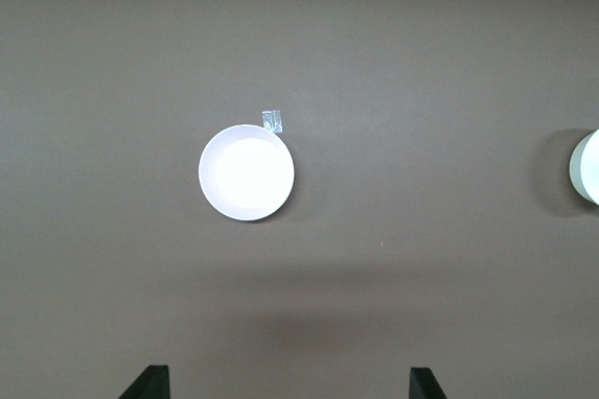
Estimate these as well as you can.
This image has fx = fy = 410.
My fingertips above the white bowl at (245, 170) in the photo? no
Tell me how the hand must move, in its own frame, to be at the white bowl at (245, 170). 0.087 metres left, 0.097 metres up and 0.394 metres forward
